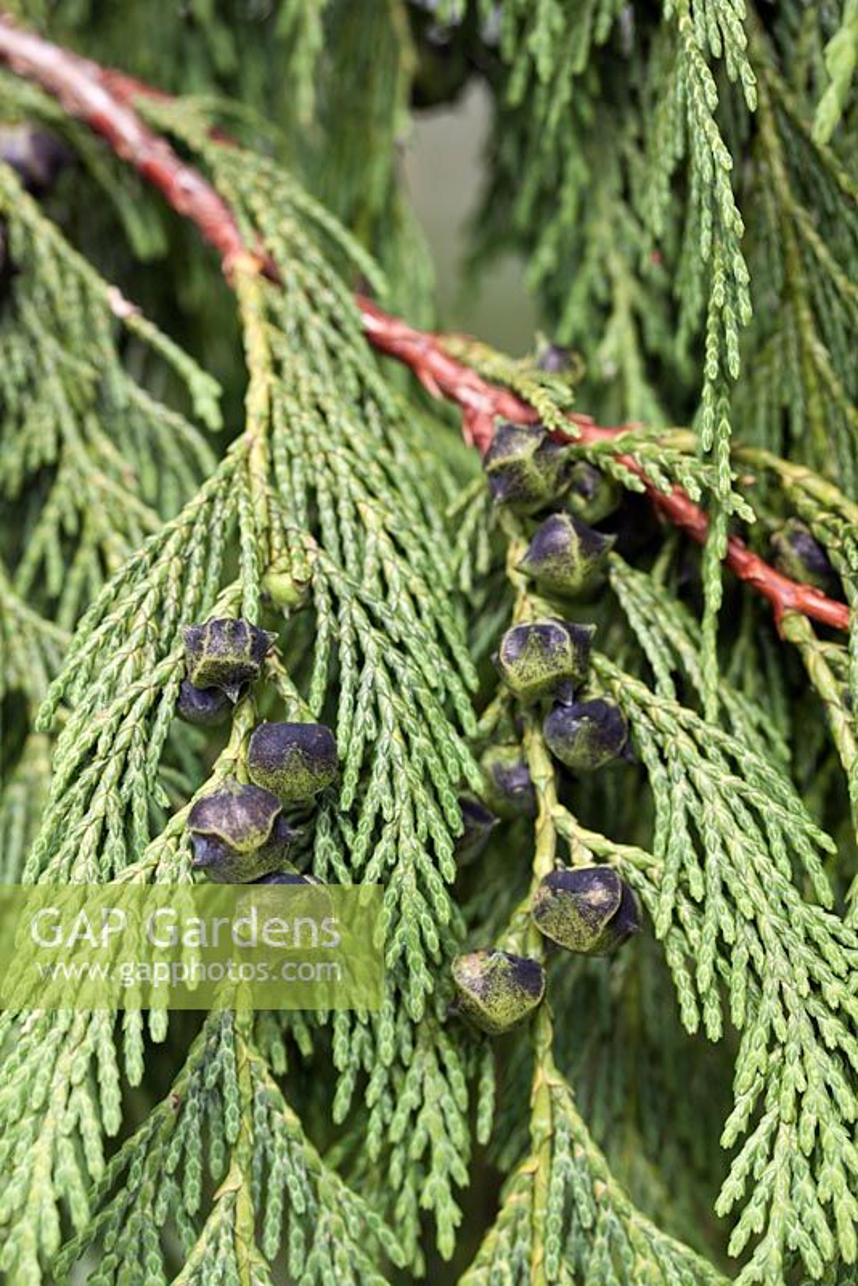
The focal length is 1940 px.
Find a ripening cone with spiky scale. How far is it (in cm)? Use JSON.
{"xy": [238, 833], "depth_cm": 19.6}
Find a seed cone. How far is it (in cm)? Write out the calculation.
Location: (585, 910)
Endpoints: (534, 899), (638, 920)
Span in the image = sqrt((638 - 534)^2 + (920 - 899)^2) = 106 px
Physical span ≈ 1.1 cm
Depth = focal length * physical span / span in the image = 1940 * 1.1 / 106 = 20.1 cm
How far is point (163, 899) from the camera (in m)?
0.202
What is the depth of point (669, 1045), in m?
0.266
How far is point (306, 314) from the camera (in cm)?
25.0
